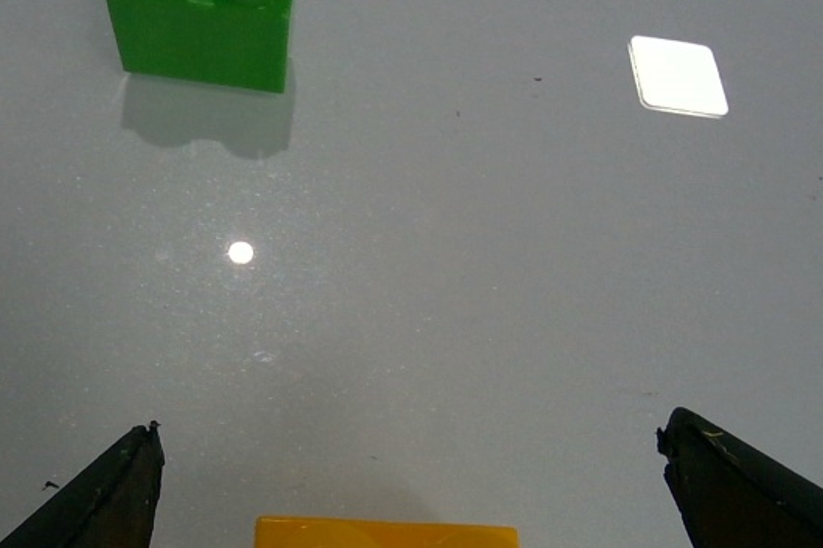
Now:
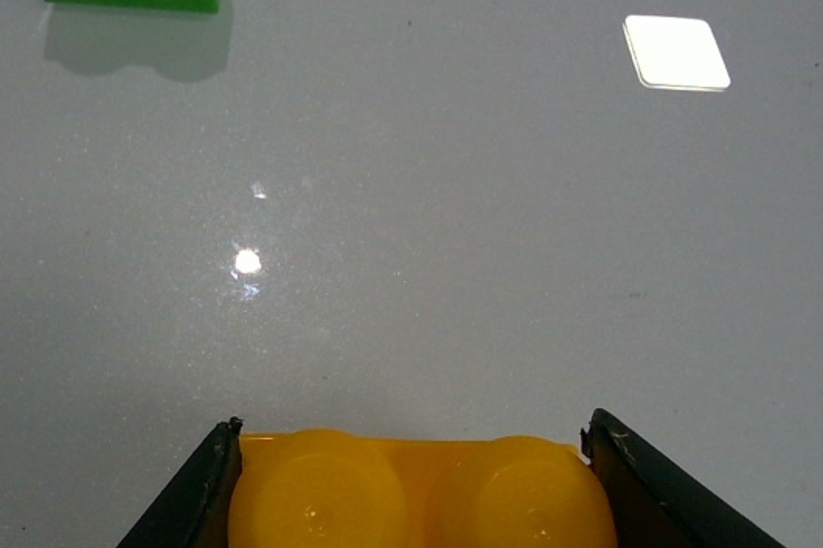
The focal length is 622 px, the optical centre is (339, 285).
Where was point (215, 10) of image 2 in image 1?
[281, 90]
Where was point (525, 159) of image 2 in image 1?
[555, 258]
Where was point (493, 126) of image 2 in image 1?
[527, 224]
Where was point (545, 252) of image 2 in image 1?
[567, 351]
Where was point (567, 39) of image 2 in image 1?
[600, 142]
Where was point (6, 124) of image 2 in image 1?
[85, 189]
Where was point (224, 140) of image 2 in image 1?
[282, 220]
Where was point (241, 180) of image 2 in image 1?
[296, 261]
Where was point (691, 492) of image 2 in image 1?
on the gripper
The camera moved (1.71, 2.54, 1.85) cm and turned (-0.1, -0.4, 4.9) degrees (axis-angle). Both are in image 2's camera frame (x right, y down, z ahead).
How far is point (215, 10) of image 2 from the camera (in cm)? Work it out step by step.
Match in image 1: (281, 90)
Lens distortion: small
With the camera's turn undone = (281, 90) rotated by (0.1, 0.4, -4.9) degrees = (269, 94)
Shift in y = 94 - 10 = 84 px
Pixels from centre = 94 - 285 = -191 px
Depth = (focal length × move down - pixels from centre × move ahead) / shift = (622 × 2.54 - (-191) × 1.85) / 84 = (1579.88 - (-353.35)) / 84 = 1933.23 / 84 = 23.0 cm
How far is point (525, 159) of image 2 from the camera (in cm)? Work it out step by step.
Match in image 1: (555, 258)
Lens distortion: small
With the camera's turn undone = (555, 258) rotated by (0.1, 0.4, -4.9) degrees = (557, 238)
Shift in y = 238 - 159 = 79 px
Pixels from centre = 238 - 285 = -47 px
Depth = (focal length × move down - pixels from centre × move ahead) / shift = (622 × 2.54 - (-47) × 1.85) / 79 = (1579.88 - (-86.95)) / 79 = 1666.83 / 79 = 21.1 cm
